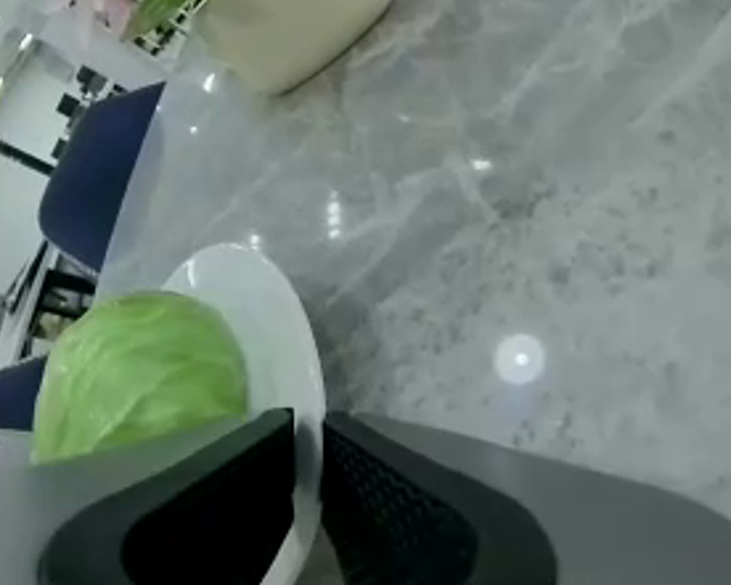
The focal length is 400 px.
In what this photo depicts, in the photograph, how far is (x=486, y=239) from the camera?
0.122 meters

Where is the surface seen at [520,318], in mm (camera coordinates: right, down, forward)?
(42, 8, 109)

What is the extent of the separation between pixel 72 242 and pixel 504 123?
1.873ft

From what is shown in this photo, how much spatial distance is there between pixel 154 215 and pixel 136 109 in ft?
1.246

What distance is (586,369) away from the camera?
0.095m

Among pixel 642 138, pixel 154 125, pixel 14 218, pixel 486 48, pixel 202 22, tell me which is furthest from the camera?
pixel 14 218

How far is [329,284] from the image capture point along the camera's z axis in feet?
0.524

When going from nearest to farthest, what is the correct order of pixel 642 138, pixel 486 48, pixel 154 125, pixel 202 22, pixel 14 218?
pixel 642 138, pixel 486 48, pixel 202 22, pixel 154 125, pixel 14 218

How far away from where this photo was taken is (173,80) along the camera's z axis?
1.628 ft

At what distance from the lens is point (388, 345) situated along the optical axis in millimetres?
134

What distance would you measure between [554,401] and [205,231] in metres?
0.223

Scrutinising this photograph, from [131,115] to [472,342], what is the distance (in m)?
0.679

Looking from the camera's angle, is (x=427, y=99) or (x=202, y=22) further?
(x=202, y=22)

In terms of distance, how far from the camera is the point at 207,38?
193 millimetres

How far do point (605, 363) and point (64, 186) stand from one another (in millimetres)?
670

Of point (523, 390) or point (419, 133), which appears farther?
point (419, 133)

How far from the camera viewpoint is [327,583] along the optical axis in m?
0.132

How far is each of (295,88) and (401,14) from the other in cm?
8.2

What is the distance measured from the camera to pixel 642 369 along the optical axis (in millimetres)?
87

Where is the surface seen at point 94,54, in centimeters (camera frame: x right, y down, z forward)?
(-174.9, -151.4, 191.1)

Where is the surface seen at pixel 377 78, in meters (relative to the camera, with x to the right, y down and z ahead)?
(0.008, -0.105, 0.178)

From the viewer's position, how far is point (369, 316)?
14.2 centimetres

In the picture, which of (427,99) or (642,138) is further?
(427,99)
